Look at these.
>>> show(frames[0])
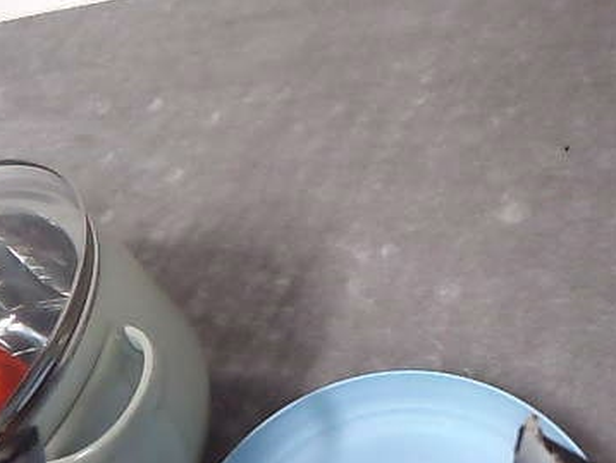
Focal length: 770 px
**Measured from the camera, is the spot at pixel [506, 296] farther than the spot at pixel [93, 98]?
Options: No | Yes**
No

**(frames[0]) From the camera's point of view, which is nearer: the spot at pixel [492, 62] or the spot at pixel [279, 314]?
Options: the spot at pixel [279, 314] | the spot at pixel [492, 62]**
the spot at pixel [279, 314]

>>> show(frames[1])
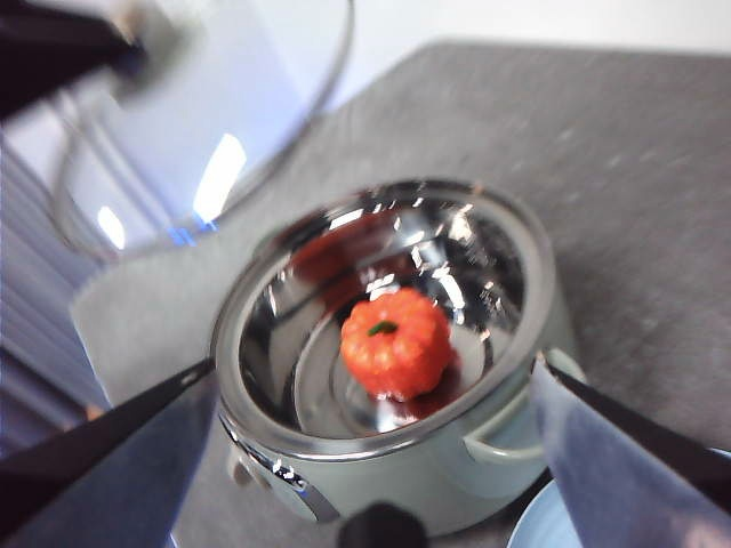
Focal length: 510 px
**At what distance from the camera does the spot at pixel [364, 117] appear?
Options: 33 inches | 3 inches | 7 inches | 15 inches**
33 inches

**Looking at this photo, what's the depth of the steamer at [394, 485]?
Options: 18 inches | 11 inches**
11 inches

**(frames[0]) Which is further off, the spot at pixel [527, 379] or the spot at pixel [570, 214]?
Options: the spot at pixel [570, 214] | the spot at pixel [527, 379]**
the spot at pixel [570, 214]

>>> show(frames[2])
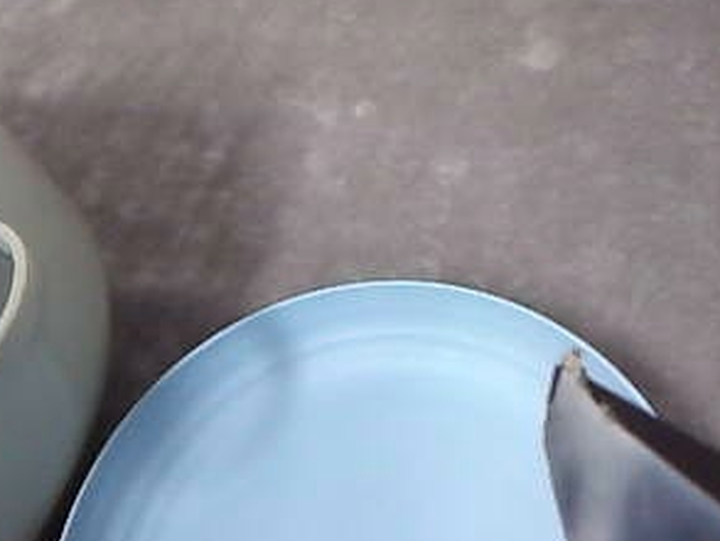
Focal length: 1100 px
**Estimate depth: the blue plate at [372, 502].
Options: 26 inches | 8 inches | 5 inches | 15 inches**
15 inches

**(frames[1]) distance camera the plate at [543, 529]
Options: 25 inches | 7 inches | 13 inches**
13 inches

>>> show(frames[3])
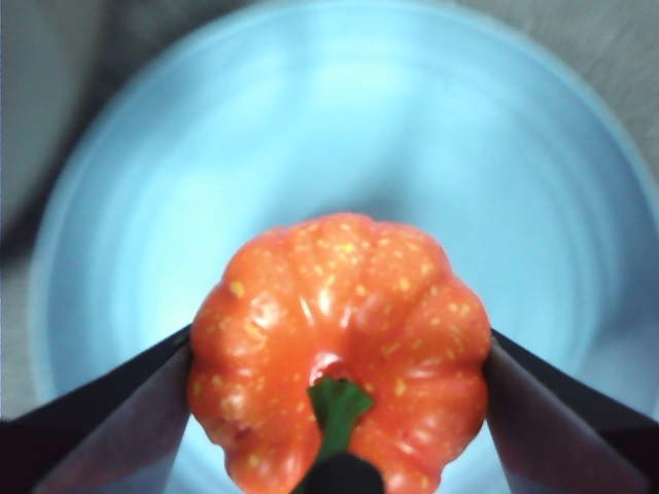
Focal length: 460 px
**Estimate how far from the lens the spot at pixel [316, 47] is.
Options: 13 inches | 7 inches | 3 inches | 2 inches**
7 inches

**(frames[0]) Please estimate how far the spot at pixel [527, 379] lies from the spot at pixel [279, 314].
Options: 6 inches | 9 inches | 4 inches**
6 inches

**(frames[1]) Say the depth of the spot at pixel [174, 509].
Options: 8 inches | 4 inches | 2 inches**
4 inches

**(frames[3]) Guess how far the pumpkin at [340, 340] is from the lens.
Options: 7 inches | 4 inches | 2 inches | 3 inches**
4 inches

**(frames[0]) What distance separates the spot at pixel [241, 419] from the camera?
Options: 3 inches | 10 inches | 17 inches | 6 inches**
17 inches

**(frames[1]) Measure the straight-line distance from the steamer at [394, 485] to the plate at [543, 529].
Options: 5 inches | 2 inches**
5 inches

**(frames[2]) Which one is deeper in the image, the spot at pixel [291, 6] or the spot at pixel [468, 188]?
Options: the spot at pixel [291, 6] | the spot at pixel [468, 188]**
the spot at pixel [291, 6]

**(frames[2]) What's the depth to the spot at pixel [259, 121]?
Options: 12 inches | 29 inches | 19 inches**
19 inches

